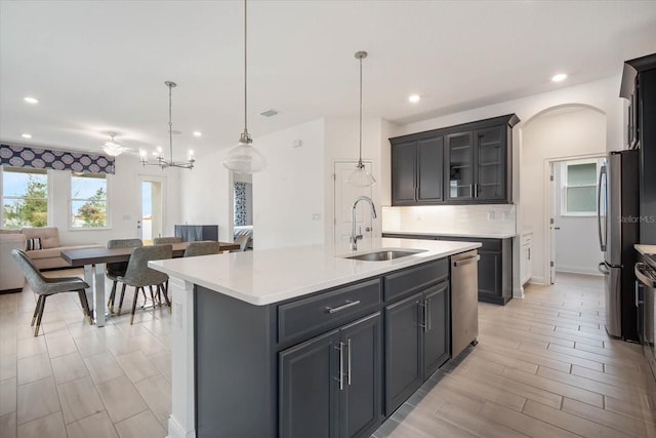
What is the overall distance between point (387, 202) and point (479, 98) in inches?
77.1

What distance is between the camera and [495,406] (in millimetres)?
1859

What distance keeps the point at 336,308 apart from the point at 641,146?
2983 mm

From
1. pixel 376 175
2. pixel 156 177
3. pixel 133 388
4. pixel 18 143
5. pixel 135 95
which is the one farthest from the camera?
pixel 156 177

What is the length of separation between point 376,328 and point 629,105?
3.42 meters

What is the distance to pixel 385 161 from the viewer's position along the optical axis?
5070mm

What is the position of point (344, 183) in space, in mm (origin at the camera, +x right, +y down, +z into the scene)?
(273, -578, 4945)

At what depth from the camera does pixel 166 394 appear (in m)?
2.01

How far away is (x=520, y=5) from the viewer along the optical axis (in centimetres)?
228

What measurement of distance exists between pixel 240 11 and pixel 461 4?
5.44 feet

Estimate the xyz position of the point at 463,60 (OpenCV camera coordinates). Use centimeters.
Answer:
(137, -160, 309)

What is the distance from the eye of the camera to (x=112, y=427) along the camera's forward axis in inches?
66.9

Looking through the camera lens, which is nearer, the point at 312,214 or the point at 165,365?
the point at 165,365

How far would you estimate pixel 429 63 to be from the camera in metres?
3.15

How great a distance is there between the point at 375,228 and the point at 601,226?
2.74m

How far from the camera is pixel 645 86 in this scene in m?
2.49

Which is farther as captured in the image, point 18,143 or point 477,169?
point 18,143

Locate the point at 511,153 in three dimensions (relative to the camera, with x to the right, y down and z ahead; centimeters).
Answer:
(249, -89, 414)

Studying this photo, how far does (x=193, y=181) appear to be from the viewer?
8344mm

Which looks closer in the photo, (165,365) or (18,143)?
(165,365)

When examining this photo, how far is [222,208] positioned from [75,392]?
5.56 m

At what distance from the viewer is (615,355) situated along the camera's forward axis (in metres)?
2.51

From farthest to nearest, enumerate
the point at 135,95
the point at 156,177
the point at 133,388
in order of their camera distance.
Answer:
the point at 156,177 > the point at 135,95 > the point at 133,388
